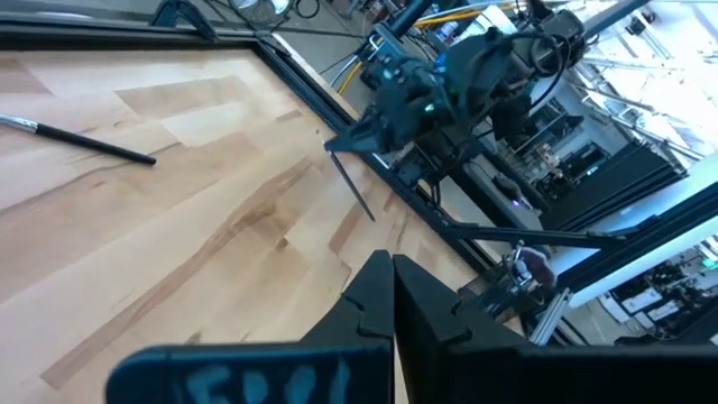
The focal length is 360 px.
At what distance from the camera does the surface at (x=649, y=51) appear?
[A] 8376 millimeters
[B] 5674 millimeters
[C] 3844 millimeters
C

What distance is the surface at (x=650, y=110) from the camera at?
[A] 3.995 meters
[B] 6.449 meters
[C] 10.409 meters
A

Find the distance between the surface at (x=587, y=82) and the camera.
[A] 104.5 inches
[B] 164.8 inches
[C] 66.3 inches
B

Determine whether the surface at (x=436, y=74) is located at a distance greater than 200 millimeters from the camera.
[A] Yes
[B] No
A

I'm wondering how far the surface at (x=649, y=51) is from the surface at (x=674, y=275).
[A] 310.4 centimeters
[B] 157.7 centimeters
A

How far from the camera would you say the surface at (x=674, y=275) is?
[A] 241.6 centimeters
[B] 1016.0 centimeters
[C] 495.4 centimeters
C

